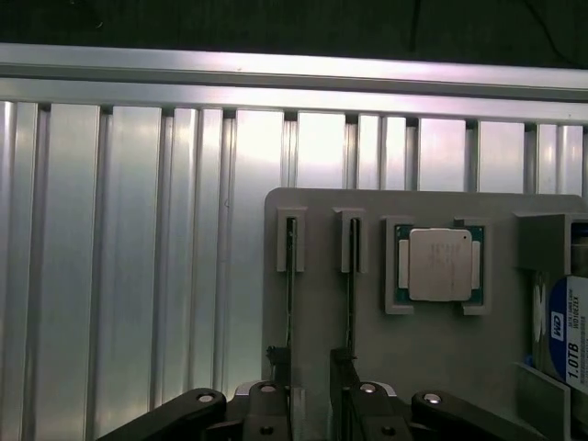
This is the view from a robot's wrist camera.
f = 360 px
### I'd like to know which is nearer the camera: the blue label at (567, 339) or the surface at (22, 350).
blue label at (567, 339)

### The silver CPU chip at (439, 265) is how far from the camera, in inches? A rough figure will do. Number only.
8

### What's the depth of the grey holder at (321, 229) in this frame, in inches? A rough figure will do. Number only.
9

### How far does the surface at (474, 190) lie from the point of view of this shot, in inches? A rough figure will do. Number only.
9

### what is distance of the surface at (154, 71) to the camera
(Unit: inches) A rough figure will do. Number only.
9

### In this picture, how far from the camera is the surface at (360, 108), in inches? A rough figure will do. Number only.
9

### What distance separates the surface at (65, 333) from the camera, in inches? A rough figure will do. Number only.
9

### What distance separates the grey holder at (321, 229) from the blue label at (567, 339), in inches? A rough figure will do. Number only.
6

